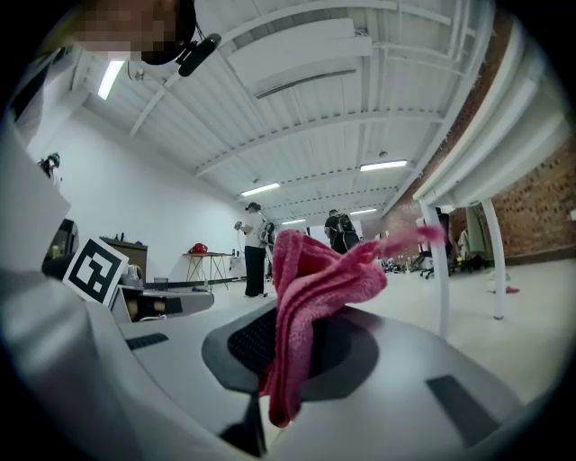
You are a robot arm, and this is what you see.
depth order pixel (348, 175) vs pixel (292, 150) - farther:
Pixel (348, 175).
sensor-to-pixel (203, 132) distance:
7 feet.
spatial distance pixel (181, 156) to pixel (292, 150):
8 feet.
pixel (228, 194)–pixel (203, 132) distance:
7 feet.
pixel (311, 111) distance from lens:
6 feet.
